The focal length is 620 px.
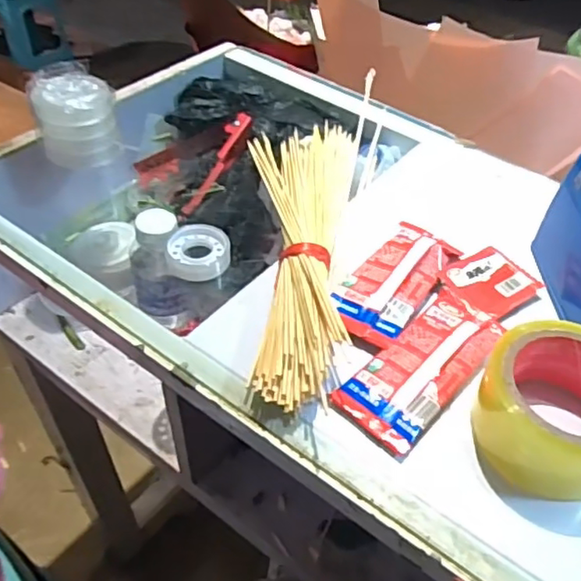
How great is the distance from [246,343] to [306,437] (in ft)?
0.284

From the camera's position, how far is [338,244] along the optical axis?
50.4 cm

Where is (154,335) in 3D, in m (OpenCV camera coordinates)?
(-0.097, 0.033, 0.455)

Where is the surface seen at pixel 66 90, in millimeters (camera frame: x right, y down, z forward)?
(-196, -176, 559)

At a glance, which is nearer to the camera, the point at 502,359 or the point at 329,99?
the point at 502,359

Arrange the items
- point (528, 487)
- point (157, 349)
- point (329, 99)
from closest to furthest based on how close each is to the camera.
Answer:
point (528, 487) < point (157, 349) < point (329, 99)

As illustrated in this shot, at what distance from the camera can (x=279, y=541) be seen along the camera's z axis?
1.707 feet

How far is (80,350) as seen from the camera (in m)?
0.653

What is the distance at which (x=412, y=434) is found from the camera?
38.9 cm

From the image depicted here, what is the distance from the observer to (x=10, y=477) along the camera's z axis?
1.395 meters

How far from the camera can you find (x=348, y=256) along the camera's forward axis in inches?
19.57

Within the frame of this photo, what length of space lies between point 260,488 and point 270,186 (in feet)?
0.872

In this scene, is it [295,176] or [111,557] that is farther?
[111,557]

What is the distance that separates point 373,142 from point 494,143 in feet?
1.014

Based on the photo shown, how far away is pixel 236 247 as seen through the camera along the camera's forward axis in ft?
1.694

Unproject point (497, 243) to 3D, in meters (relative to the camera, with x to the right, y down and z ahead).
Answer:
(0.183, -0.041, 0.531)

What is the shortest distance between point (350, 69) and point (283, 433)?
0.655 metres

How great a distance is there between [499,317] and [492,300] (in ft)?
0.052

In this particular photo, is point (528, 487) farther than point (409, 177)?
No

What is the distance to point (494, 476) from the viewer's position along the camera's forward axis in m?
0.380

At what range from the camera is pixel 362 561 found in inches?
19.56

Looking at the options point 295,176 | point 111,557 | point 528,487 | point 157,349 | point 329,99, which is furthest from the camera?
point 111,557

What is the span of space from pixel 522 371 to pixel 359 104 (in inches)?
15.23
